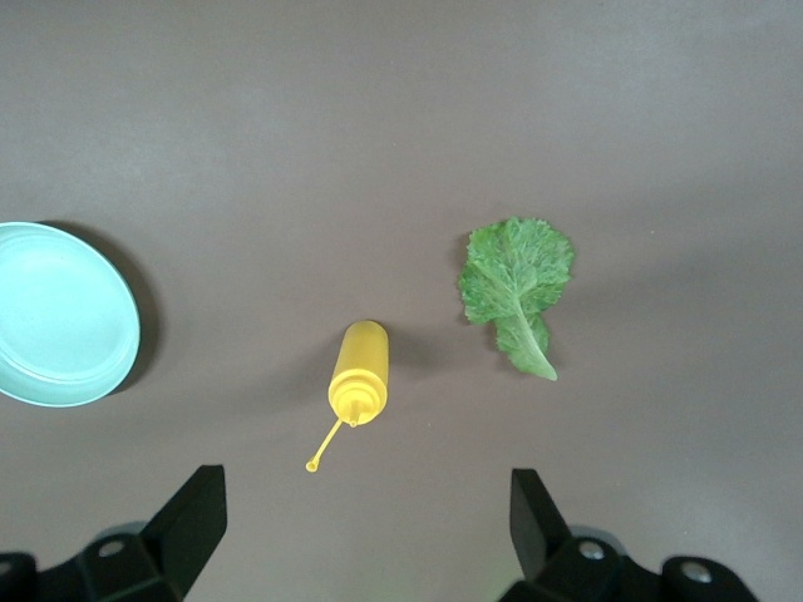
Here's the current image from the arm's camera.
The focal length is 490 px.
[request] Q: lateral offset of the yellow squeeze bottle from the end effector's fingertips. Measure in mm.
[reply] left by 24 mm
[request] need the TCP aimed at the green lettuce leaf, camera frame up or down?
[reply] up
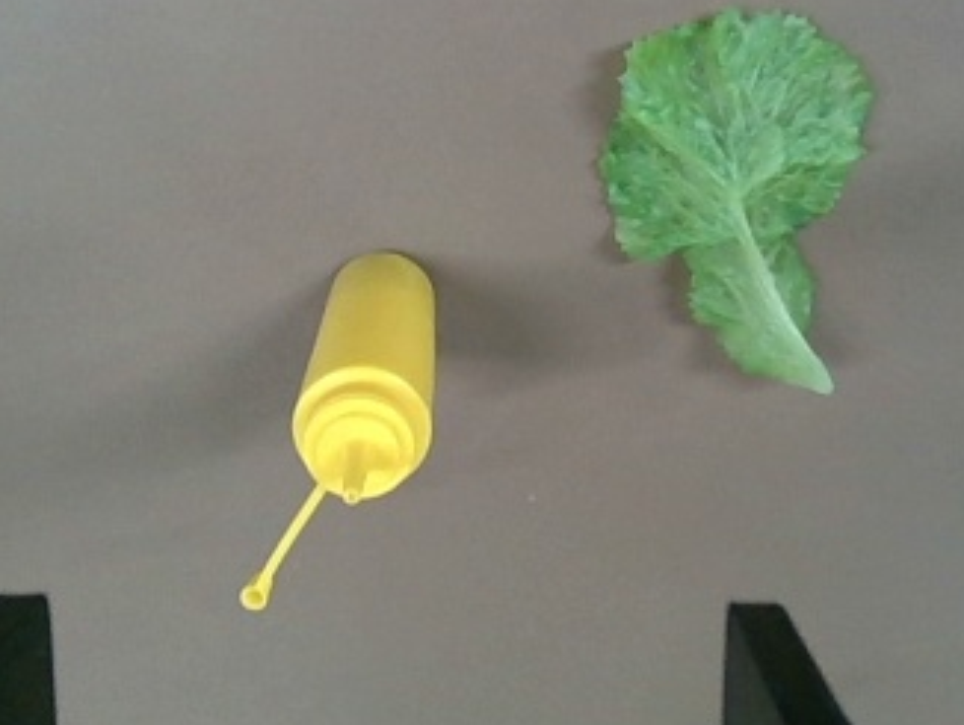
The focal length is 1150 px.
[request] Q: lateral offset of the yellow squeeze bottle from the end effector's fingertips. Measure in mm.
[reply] left by 24 mm
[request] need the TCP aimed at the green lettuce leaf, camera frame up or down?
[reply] up
